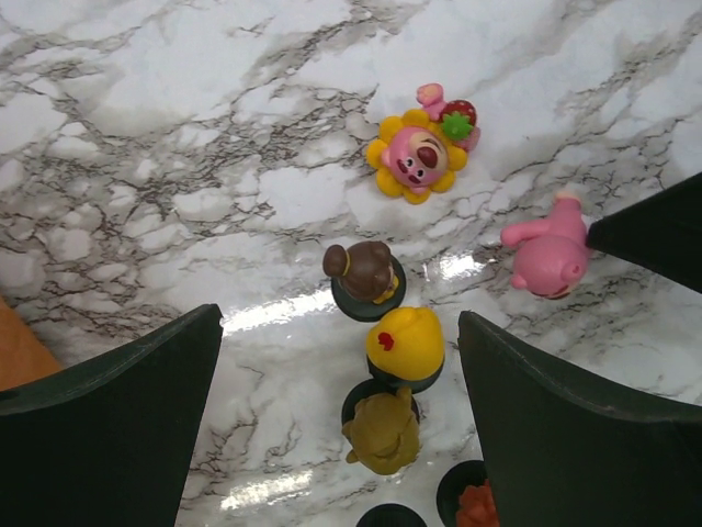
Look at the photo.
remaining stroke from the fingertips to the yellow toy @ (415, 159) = 5.0 in
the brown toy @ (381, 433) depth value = 8.2 in
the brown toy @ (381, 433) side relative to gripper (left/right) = right
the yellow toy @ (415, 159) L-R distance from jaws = right 1.6 in
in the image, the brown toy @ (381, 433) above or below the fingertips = below
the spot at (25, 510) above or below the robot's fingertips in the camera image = below
